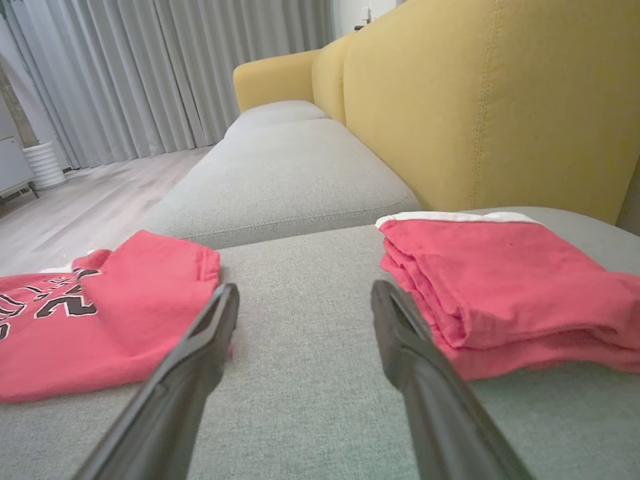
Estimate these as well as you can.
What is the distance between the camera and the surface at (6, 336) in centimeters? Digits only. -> 26.8
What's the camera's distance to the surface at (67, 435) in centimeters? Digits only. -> 17.5
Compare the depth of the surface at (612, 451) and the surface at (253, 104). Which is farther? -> surface at (253, 104)
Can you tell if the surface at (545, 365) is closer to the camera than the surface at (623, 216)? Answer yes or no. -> yes
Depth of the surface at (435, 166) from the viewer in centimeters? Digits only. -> 62.8
